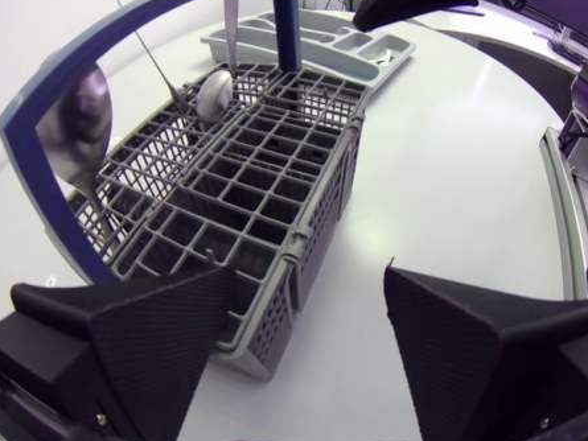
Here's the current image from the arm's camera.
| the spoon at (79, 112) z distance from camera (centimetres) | 9.0 |
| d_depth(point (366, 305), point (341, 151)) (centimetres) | 6.2 |
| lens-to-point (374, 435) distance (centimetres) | 17.0 |
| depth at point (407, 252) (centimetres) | 26.2 |
